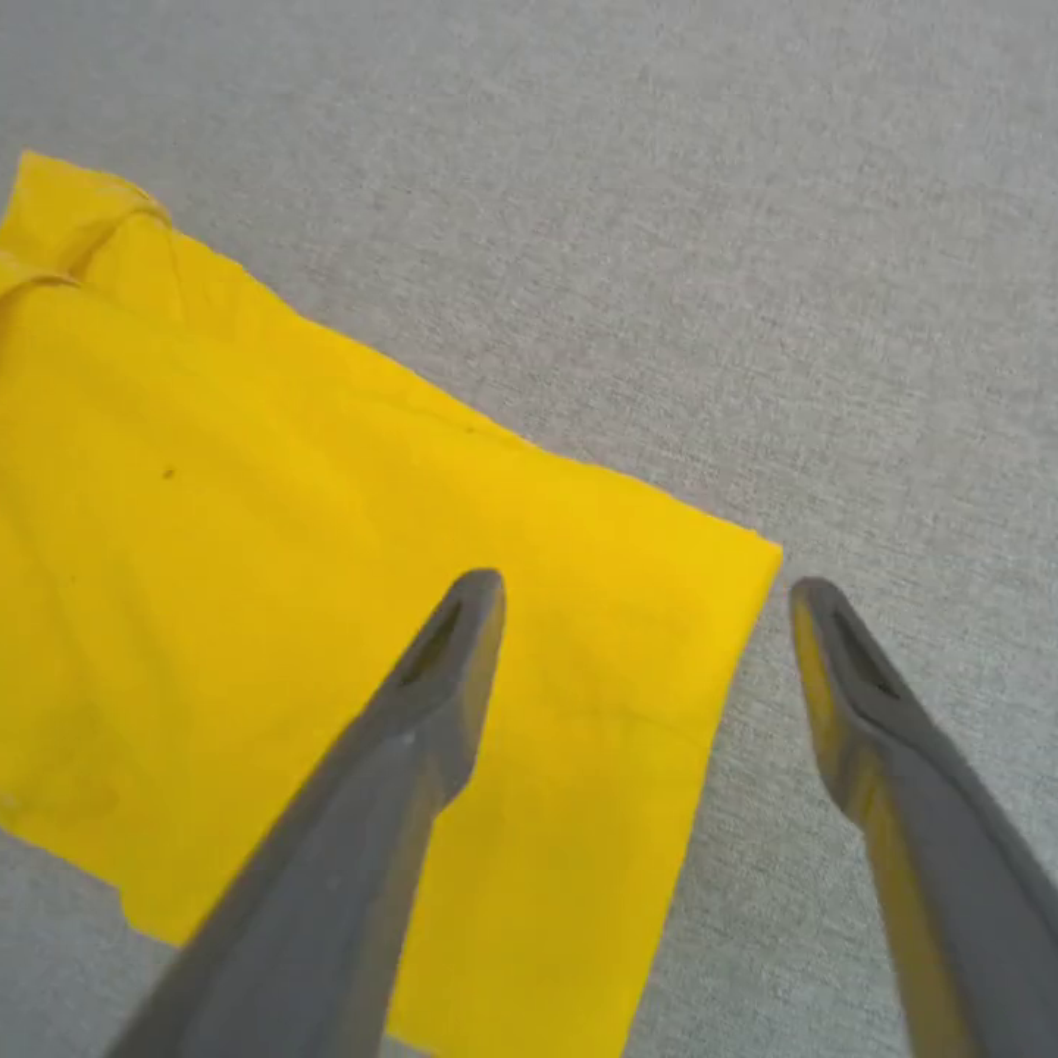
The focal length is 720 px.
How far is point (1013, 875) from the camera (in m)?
0.063
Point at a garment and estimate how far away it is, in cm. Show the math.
Position in the image: (99, 556)
Endpoints: (122, 901), (338, 337)
Apparent size = √((338 − 122)² + (901 − 337)²) = 604 px
Real size ≈ 14.2 cm
Depth = focal length × real size / apparent size = 720 × 14.2 / 604 = 16.9 cm
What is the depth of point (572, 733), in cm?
15.3
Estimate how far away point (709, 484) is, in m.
0.184
